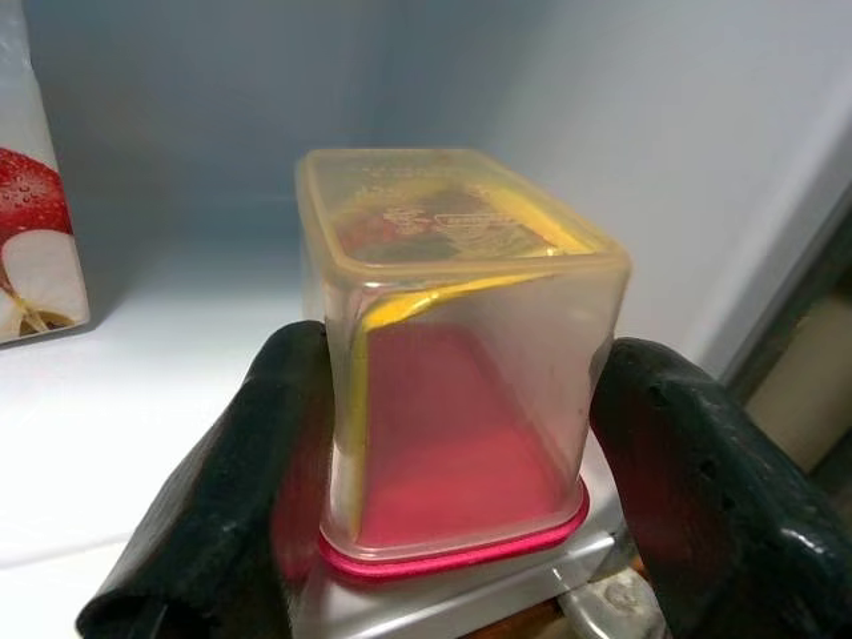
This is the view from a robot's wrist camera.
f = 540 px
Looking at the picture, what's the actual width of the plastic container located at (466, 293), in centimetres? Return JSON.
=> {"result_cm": 4.5}
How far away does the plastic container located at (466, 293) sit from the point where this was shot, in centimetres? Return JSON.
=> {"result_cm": 8.3}
